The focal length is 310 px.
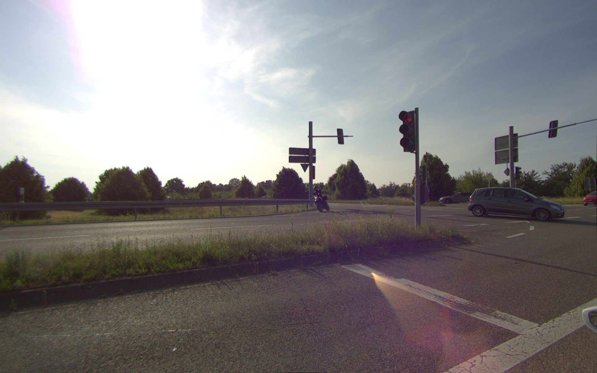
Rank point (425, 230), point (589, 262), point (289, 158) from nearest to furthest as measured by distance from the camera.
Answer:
point (589, 262) < point (425, 230) < point (289, 158)

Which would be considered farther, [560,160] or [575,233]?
[560,160]

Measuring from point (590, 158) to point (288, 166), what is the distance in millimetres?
56063

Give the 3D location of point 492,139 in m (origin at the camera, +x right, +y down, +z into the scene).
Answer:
(19.78, -4.93, 31.58)

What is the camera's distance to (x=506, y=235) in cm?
959

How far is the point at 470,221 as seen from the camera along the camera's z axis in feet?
43.1

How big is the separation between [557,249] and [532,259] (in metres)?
1.73

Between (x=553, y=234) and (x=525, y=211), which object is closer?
(x=553, y=234)

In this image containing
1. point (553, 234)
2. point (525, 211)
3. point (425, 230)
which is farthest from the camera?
point (525, 211)

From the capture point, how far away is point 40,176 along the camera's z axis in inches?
1018

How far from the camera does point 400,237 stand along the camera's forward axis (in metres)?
7.69

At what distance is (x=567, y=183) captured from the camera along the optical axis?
186 ft

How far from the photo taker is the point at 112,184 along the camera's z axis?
38490 millimetres

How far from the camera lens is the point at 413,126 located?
9057mm

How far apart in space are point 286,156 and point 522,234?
19420mm

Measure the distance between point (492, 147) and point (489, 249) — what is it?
2924cm

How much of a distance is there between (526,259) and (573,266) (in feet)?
2.48

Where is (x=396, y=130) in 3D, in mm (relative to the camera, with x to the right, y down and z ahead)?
(2802, -1638, 8916)

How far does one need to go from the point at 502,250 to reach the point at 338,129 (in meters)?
22.2

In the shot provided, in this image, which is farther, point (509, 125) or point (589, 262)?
point (509, 125)

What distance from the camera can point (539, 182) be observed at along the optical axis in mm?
72485

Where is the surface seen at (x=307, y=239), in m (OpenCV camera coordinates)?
(0.15, 1.11, 7.02)

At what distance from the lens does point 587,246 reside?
794 cm
